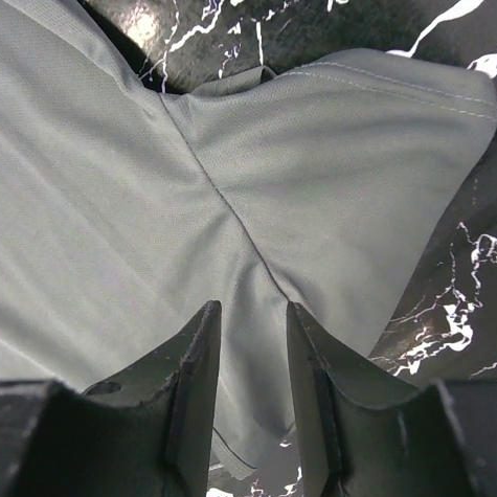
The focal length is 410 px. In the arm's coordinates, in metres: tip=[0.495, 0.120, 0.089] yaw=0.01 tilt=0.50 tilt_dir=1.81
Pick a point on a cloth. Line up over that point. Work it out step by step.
Cloth: pixel (93, 204)
Spot straight below the gripper: (271, 236)
Error right in the image ≈ -0.101 m
Error up in the image ≈ 0.015 m
Image right, in the arm's axes = (cos(yaw), sin(yaw)) = (cos(0.01), sin(0.01)) = (1.000, 0.010)
Image up, in the arm's axes = (-sin(yaw), cos(yaw)) = (-0.010, 1.000)
Move = error right * image right + error up * image up = -0.101 * (1.000, 0.010) + 0.015 * (-0.010, 1.000) = (-0.101, 0.014) m
Target = tip + move = (0.495, 0.120) + (-0.101, 0.014) = (0.394, 0.134) m
Distance to move = sqrt((-0.101)^2 + 0.014^2) = 0.102 m
Lined up before the move (within 0.02 m)? 0.102 >= 0.02, so no
